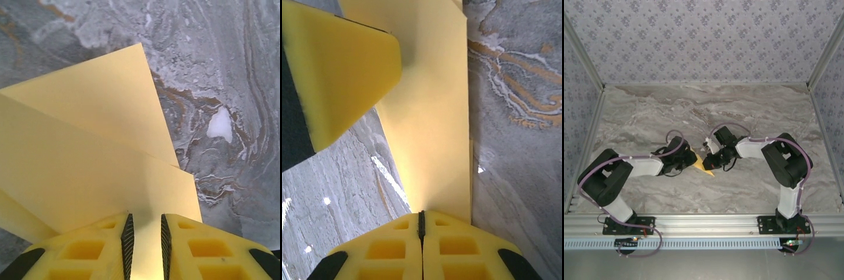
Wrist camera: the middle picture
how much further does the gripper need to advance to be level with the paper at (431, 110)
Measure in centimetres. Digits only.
1.1

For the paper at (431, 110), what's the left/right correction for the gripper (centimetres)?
right by 0.3

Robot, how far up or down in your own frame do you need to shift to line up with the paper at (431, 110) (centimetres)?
up by 4.3

